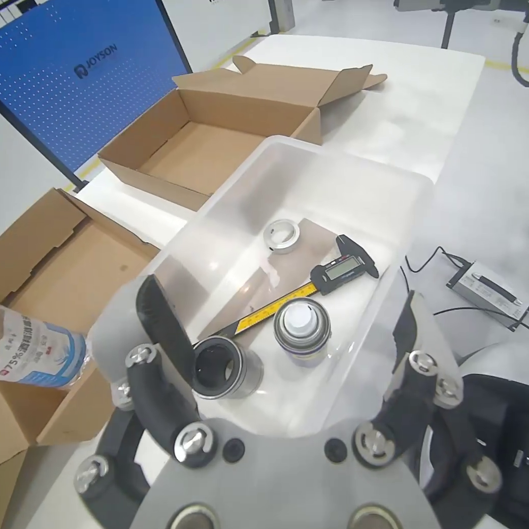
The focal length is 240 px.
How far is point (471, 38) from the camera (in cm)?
200.9
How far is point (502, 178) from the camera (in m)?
1.218
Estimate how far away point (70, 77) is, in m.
1.582
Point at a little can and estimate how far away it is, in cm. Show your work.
Location: (301, 331)
Opposite edges: (274, 332), (331, 332)
Size in the image = 331 - 274 = 57 px
Actual size: about 4.1 cm
Depth = focal length * actual size / size in the image = 240 * 4.1 / 57 = 17.3 cm
